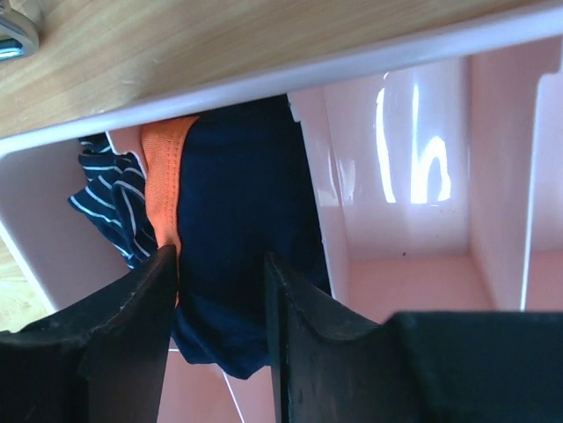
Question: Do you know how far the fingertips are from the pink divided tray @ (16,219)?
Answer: The straight-line distance between the gripper tips and the pink divided tray @ (16,219) is 8.4cm.

